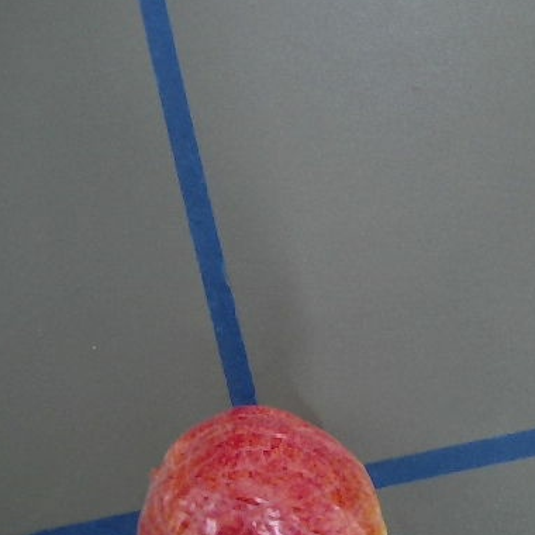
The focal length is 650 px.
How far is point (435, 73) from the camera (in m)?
0.248
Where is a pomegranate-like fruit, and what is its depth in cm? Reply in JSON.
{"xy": [262, 518], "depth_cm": 17.7}
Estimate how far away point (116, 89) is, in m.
0.252
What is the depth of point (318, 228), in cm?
24.8
